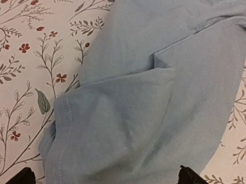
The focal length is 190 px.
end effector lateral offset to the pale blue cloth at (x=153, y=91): right: 4.0 cm
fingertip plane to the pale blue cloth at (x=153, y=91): 8.3 cm
